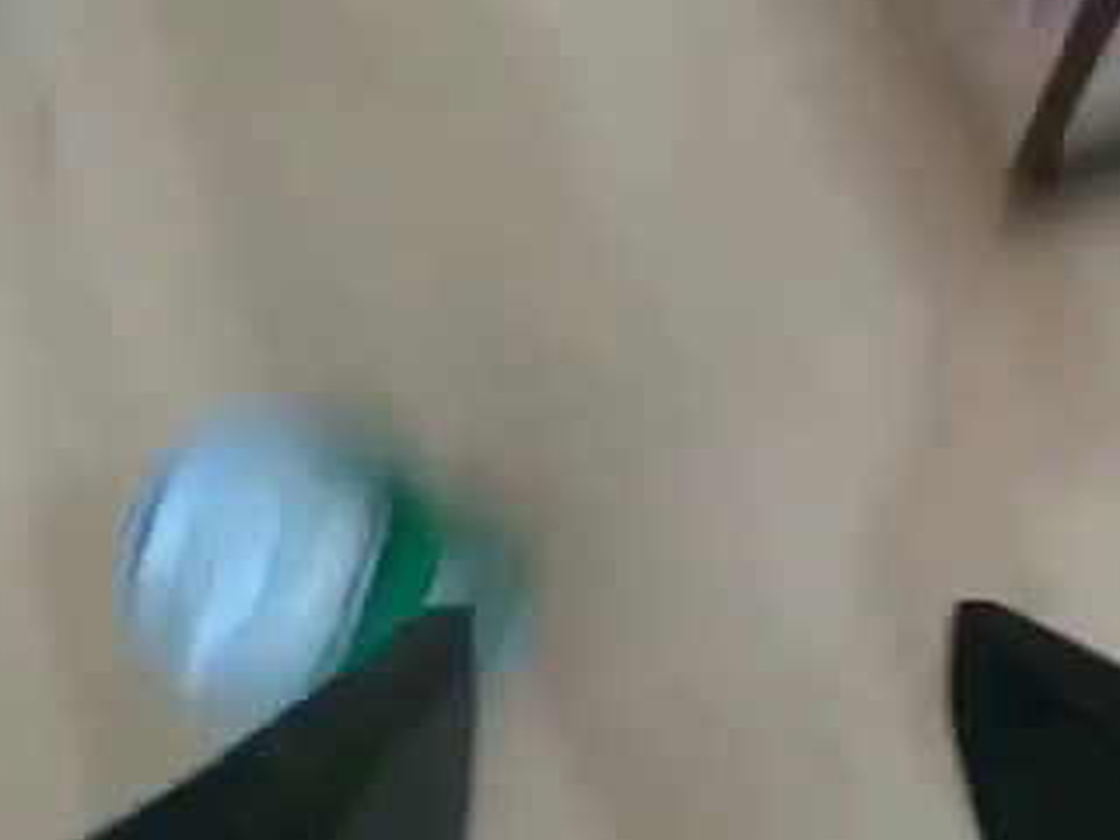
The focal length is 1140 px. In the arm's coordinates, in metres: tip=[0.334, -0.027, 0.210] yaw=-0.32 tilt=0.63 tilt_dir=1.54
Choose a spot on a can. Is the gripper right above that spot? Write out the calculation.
Can: at (274, 572)
Going straight down, the gripper lands at: (813, 711)
Error right in the image ≈ -0.098 m
Error up in the image ≈ 0.025 m
Image right, in the arm's axes = (cos(yaw), sin(yaw)) = (cos(-0.32), sin(-0.32)) = (0.949, -0.315)
Image up, in the arm's axes = (-sin(yaw), cos(yaw)) = (0.315, 0.949)
Move = error right × image right + error up × image up = -0.098 × (0.949, -0.315) + 0.025 × (0.315, 0.949) = (-0.085, 0.055) m
New position = tip + move = (0.334, -0.027) + (-0.085, 0.055) = (0.249, 0.028) m
Length of the move = √((-0.085)² + 0.055²) = 0.101 m
Lined up (within 0.02 m)? 0.101 ≥ 0.02, so no
